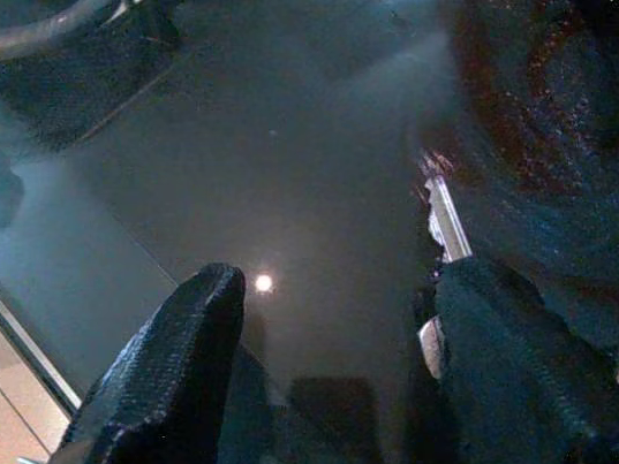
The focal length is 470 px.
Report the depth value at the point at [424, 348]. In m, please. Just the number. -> 0.116
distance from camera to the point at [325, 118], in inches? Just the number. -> 6.2
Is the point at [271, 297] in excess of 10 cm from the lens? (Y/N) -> Y
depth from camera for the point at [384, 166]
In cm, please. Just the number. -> 15.0
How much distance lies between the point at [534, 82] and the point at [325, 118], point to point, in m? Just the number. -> 0.079
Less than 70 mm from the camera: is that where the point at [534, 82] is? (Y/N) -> N
